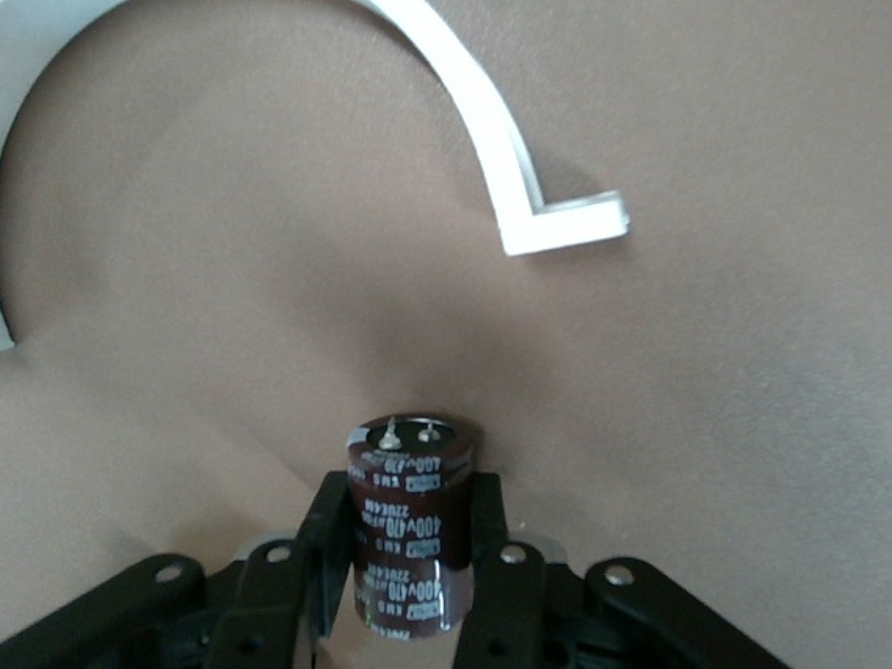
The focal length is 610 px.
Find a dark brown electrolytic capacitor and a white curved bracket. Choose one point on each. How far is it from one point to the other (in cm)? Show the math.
Dark brown electrolytic capacitor: pixel (408, 522), depth ≈ 13.6 cm
White curved bracket: pixel (569, 223), depth ≈ 12.6 cm
Difference across the image ≈ 7.4 cm
Depth difference = 13.6 − 12.6 = 1.0 cm
Total distance = √(difference across the image² + depth difference²) = √(7.4² + 1.0²) = 7.5 cm
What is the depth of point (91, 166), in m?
0.165
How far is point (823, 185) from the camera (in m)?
0.141
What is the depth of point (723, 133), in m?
0.142
